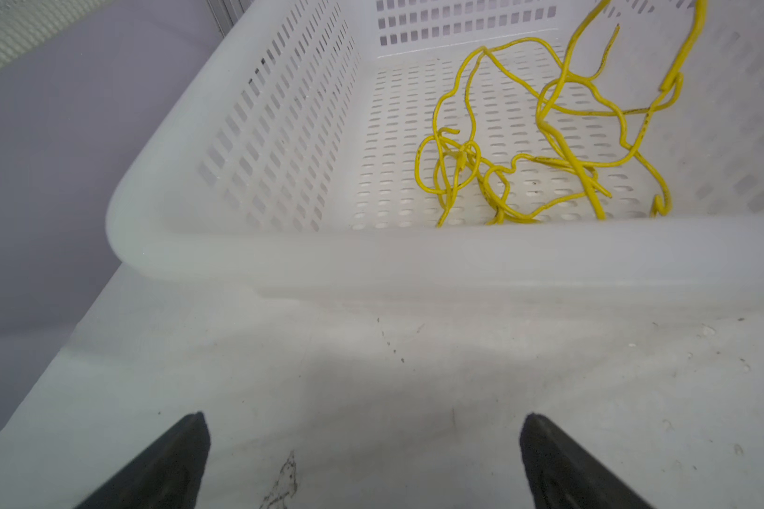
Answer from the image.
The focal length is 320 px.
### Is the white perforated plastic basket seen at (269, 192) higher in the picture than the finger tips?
Yes.

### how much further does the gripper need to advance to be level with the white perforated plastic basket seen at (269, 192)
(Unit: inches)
Close to 3.9 inches.

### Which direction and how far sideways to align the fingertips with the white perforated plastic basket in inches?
Should be 1.9 inches to the left.

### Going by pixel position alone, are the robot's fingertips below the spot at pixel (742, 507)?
No.

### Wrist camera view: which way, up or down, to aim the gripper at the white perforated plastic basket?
Up, in the image.

